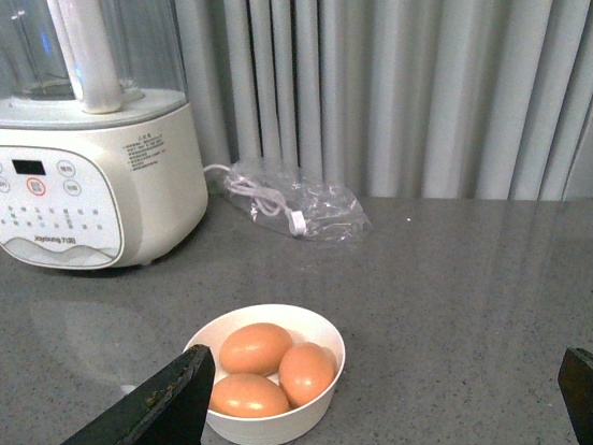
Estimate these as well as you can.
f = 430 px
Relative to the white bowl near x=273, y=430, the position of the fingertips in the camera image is higher.
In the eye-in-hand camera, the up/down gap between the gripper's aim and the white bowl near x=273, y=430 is 16.0 centimetres down.
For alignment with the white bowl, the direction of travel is left.
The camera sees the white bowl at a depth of 27.4 centimetres.
